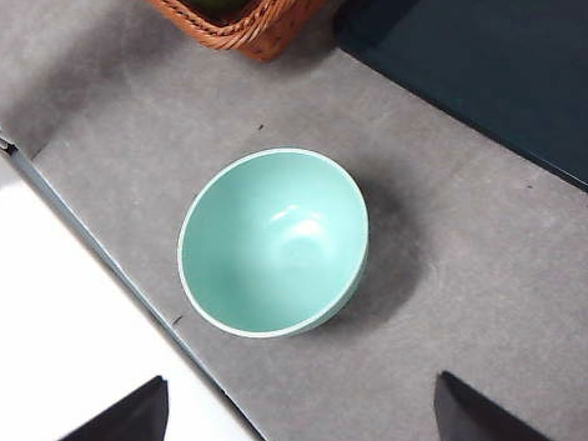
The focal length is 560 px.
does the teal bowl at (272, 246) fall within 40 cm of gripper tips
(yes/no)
Yes.
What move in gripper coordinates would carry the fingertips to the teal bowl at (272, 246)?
Left by 2.0 cm / down by 6.1 cm / forward by 25.7 cm.
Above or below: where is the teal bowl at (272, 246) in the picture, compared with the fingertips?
Above.
